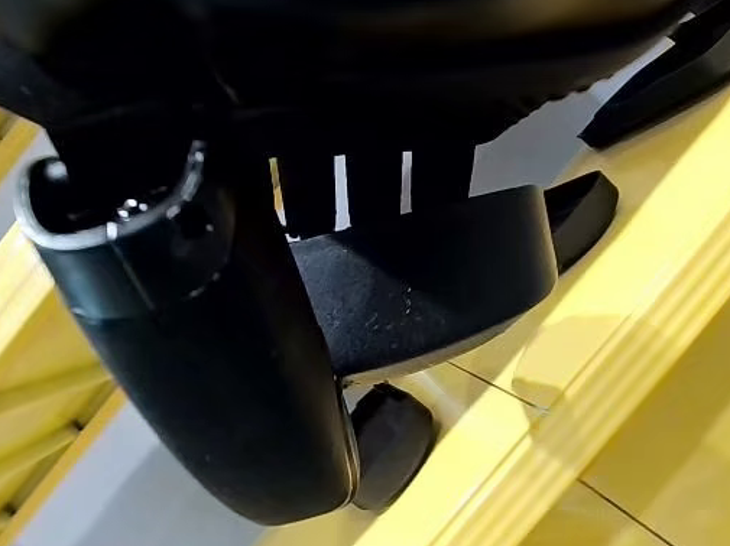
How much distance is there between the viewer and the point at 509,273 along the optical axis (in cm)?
9.0

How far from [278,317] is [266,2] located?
0.038 m

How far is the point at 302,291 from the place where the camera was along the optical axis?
0.230 feet

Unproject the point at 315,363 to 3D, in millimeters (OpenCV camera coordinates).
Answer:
(-8, 15, 70)

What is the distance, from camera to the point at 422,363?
3.36 inches

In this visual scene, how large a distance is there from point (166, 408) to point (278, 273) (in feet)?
0.086

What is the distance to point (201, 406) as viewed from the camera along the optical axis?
62 millimetres

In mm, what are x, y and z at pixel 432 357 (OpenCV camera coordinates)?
(13, 16, 84)

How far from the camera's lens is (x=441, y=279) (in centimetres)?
8.6

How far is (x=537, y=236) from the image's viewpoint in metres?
0.097

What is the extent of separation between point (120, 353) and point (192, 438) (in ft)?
0.057

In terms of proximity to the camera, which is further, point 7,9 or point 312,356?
point 312,356

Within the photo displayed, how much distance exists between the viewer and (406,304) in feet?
0.276

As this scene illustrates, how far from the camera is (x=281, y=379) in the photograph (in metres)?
0.065

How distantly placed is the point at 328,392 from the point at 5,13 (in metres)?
0.063

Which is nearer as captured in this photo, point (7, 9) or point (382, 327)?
point (7, 9)

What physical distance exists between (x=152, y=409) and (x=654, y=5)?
3.24 inches

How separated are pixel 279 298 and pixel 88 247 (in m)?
0.025

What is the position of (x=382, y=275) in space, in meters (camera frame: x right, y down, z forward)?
(0.003, 0.000, 0.086)

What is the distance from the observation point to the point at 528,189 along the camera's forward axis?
0.342 feet

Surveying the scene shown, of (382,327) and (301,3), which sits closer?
(301,3)
